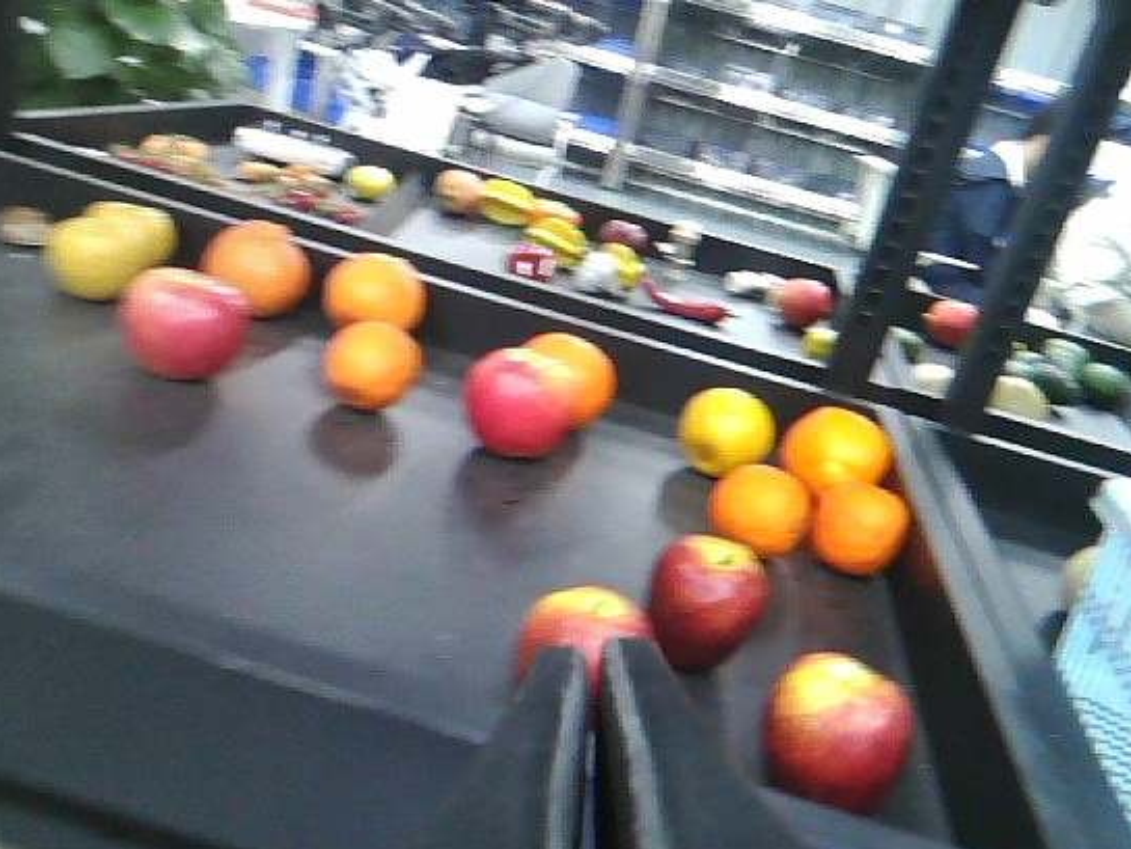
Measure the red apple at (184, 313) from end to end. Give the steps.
Actual size ≈ 9.2 cm
Edges: (184, 268), (184, 378)
Size in the image = 378 − 268 = 110 px
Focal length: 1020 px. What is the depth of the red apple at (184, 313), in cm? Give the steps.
Depth = focal length × actual size ÷ size in the image = 1020 × 9.2 ÷ 110 = 85.3 cm
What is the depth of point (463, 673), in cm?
57.9
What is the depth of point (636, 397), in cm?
110.5
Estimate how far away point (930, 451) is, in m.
0.976
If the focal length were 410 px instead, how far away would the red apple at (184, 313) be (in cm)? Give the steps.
Depth = focal length × actual size ÷ size in the image = 410 × 9.2 ÷ 110 = 34.3 cm
